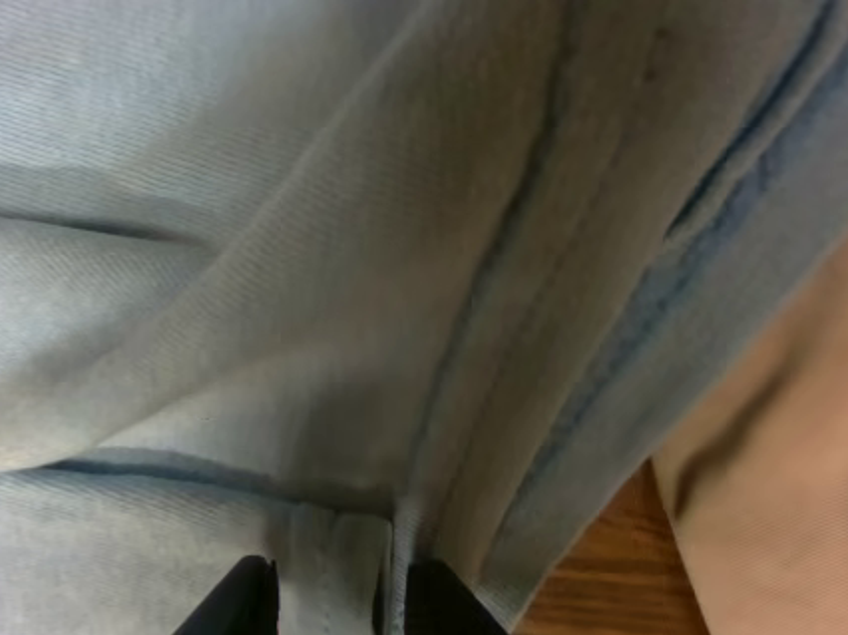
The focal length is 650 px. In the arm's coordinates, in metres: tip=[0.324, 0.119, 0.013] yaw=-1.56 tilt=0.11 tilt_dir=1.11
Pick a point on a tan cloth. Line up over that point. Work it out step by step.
Tan cloth: at (819, 464)
Where the gripper would land: (343, 551)
Error right in the image ≈ 0.068 m
Error up in the image ≈ 0.019 m
Image right, in the arm's axes = (cos(yaw), sin(yaw)) = (cos(-1.56), sin(-1.56)) = (0.011, -1.000)
Image up, in the arm's axes = (-sin(yaw), cos(yaw)) = (1.000, 0.011)
Move = error right × image right + error up × image up = 0.068 × (0.011, -1.000) + 0.019 × (1.000, 0.011) = (0.020, -0.068) m
New position = tip + move = (0.324, 0.119) + (0.020, -0.068) = (0.344, 0.051) m
Distance to move = √(0.020² + (-0.068)²) = 0.071 m
Lined up before the move (within 0.02 m)? 0.071 ≥ 0.02, so no
